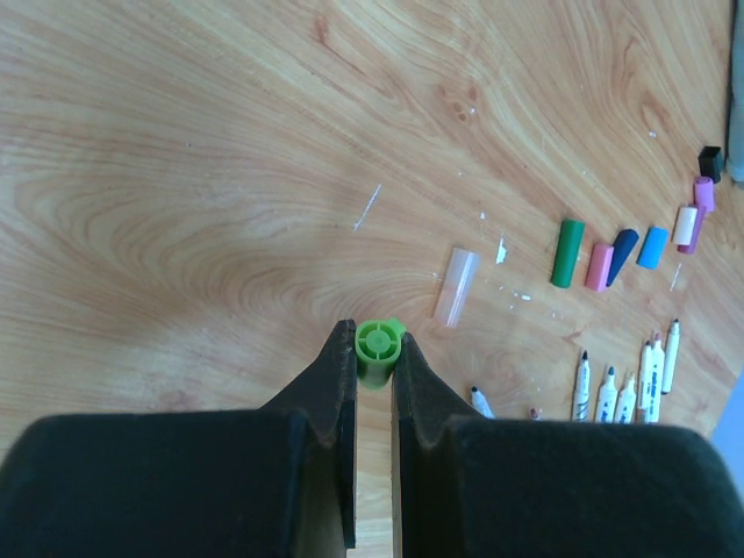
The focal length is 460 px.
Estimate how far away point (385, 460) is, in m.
0.239
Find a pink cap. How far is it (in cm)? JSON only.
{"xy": [595, 281], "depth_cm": 30.1}
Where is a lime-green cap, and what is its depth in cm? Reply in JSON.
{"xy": [378, 337], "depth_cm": 11.4}
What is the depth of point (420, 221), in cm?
20.6
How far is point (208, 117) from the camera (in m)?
0.142
